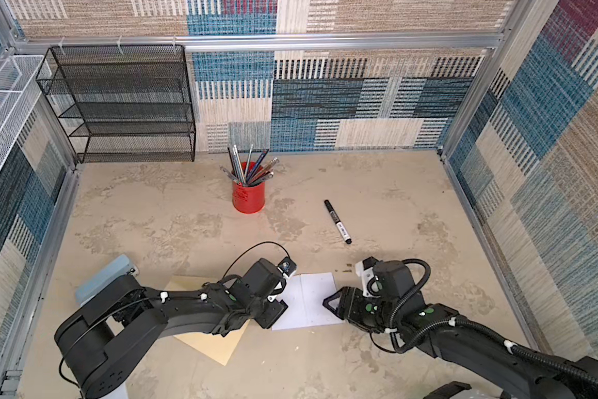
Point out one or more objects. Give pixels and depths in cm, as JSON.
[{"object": "red pen cup", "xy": [247, 198], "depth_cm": 103.6}, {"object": "black wire shelf rack", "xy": [112, 103], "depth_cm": 110.5}]
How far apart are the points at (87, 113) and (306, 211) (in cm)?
68.3
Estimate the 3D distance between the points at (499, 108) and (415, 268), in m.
0.467
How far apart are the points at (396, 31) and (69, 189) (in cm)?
101.4
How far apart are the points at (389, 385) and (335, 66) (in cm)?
77.3
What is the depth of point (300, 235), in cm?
104.8
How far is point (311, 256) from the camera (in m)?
1.003
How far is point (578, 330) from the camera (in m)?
0.786
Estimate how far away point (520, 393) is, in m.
0.488
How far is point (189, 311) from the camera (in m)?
0.563
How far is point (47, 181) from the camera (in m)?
1.138
